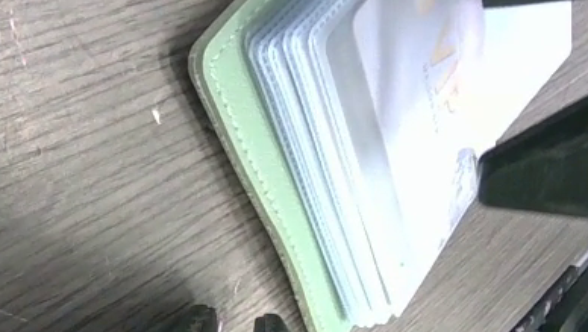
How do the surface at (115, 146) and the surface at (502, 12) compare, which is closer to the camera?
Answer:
The surface at (115, 146).
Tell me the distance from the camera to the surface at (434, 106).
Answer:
About 172 millimeters.
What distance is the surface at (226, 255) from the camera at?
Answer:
About 148 millimeters.
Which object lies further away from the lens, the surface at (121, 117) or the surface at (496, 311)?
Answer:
The surface at (496, 311).
